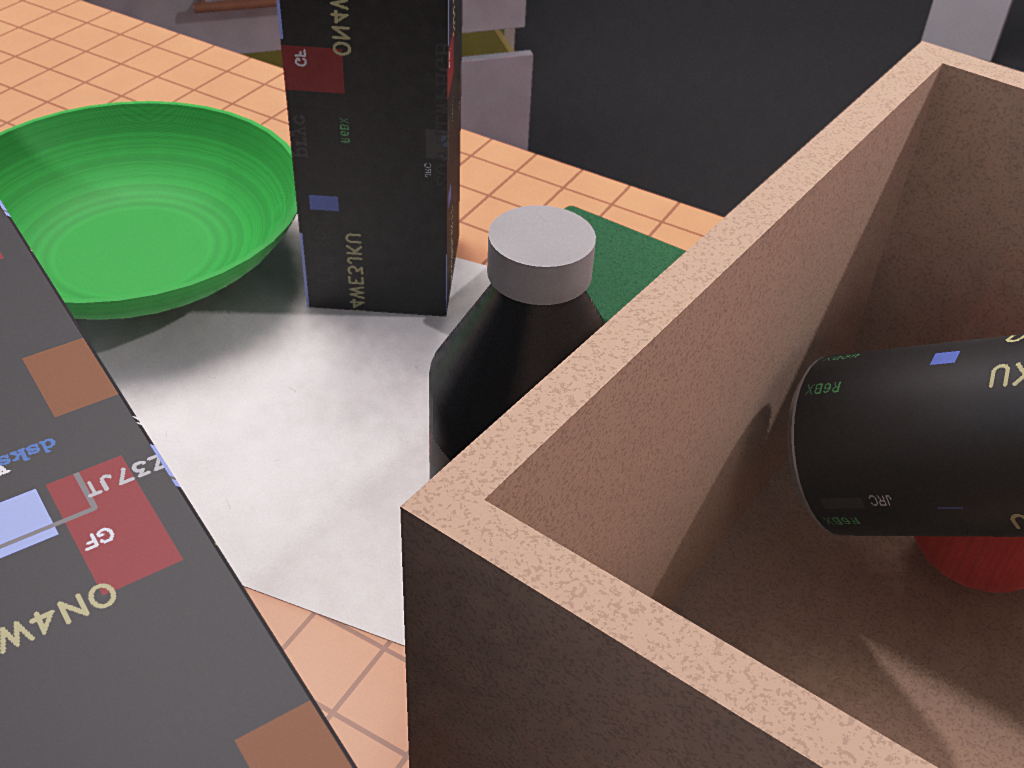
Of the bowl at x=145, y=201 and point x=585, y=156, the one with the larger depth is point x=585, y=156.
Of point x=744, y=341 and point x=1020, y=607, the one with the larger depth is point x=1020, y=607.
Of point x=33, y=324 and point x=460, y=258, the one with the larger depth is point x=460, y=258.
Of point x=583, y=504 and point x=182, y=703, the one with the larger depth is point x=583, y=504.
